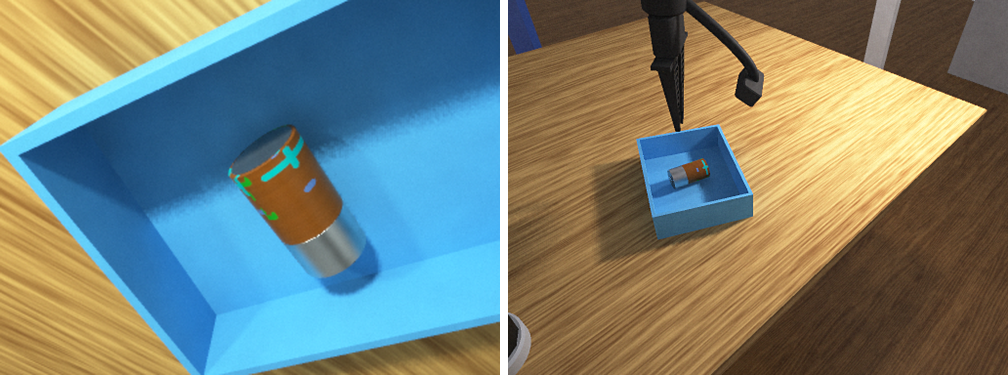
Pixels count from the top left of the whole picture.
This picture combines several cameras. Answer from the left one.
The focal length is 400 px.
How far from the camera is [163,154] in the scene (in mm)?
187

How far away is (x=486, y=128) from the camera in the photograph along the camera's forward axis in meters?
0.167

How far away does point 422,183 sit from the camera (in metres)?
0.181

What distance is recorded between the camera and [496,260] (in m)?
0.182

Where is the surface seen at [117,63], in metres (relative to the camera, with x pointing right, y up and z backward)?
(-0.054, 0.050, -0.173)

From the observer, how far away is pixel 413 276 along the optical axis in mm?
195

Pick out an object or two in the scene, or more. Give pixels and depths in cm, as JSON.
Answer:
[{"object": "tray", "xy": [404, 122], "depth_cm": 16.9}, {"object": "battery", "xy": [298, 202], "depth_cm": 15.5}]

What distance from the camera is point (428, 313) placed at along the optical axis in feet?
0.566

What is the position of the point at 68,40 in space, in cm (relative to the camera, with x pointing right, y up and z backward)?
(-7.2, 5.7, -17.0)

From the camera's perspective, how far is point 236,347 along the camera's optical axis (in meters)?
0.205

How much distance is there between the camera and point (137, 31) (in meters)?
0.166
